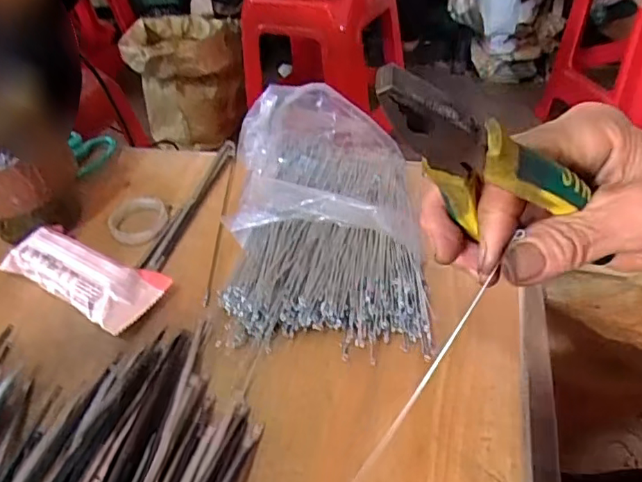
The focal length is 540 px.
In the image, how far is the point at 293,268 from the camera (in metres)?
0.366

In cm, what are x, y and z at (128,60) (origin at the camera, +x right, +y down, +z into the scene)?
(-58.5, -55.0, 165.7)

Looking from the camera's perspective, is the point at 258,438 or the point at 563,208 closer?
the point at 563,208

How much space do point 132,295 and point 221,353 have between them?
7.7 cm

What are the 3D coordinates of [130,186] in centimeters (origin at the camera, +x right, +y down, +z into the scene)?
(-17.1, -4.9, 48.8)

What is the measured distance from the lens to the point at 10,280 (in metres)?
0.409

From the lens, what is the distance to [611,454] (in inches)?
21.85

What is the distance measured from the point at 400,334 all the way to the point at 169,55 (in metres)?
1.472

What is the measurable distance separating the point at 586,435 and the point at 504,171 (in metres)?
0.479

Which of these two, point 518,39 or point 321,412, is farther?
point 518,39

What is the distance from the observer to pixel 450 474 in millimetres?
270

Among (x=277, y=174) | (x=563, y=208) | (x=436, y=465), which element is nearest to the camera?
(x=563, y=208)

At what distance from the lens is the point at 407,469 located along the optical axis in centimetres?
27.4

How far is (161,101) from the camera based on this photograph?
1.688 meters

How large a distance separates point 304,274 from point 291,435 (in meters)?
0.109

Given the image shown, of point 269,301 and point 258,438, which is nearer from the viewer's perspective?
point 258,438

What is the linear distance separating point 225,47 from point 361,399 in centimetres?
156.3

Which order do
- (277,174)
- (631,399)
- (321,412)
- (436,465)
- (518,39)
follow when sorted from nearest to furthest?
(436,465)
(321,412)
(277,174)
(631,399)
(518,39)

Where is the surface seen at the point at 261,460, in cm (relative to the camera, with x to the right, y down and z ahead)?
(-3.1, 11.4, 28.4)

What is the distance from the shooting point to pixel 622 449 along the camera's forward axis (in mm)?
552

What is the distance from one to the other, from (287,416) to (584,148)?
0.664 feet

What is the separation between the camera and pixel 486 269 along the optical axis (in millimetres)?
220

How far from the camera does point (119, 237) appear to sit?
429 mm
